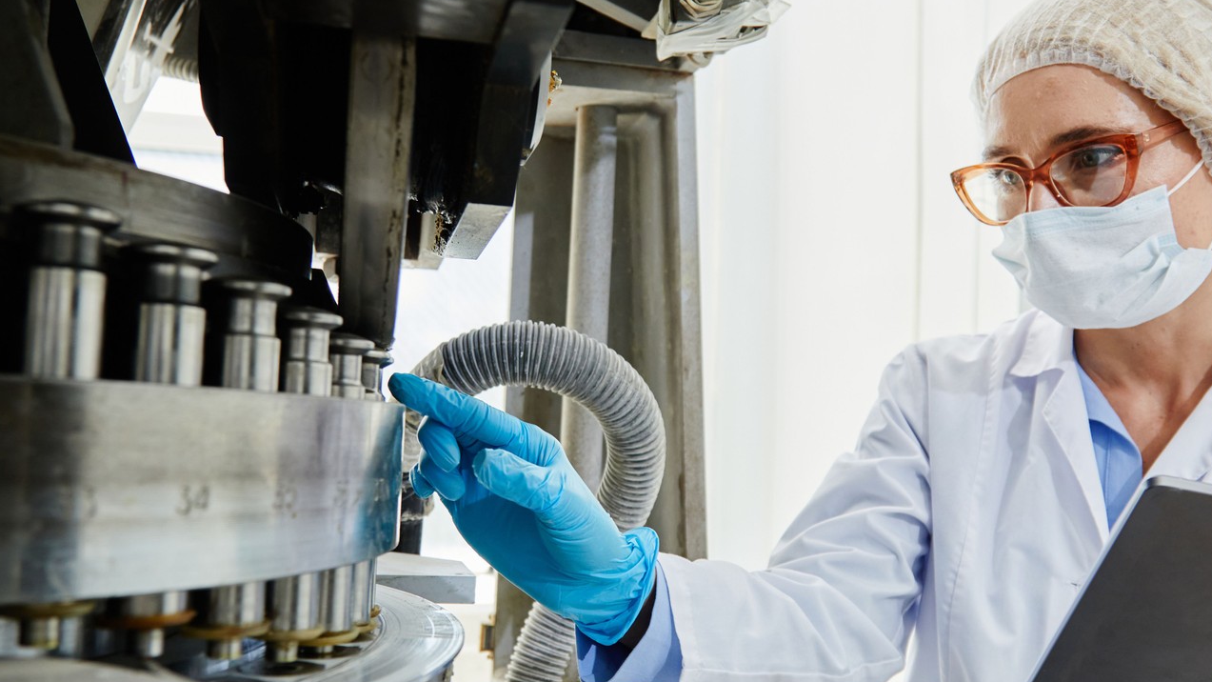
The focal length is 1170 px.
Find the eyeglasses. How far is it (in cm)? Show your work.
Pixel: (1059, 176)
Edges: (959, 198), (1183, 129)
Size in pixels = √((1183 - 959)² + (198 - 129)²) = 234 px
Physical size ≈ 13.5 cm
Distance from the camera = focal length · physical size / size in pixels = 1170 · 13.5 / 234 = 67.5 cm
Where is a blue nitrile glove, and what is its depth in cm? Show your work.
Pixel: (527, 510)
Edges: (392, 376), (637, 615)
Size in pixels = √((637 - 392)² + (615 - 376)²) = 342 px
Physical size ≈ 16.8 cm
Distance from the camera = focal length · physical size / size in pixels = 1170 · 16.8 / 342 = 57.5 cm
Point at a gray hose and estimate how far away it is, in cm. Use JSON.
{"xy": [619, 471], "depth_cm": 75.8}
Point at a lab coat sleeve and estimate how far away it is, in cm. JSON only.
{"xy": [808, 591], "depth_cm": 67.5}
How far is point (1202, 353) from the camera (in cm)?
70.9
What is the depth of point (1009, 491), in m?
0.714
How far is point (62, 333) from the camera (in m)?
0.323
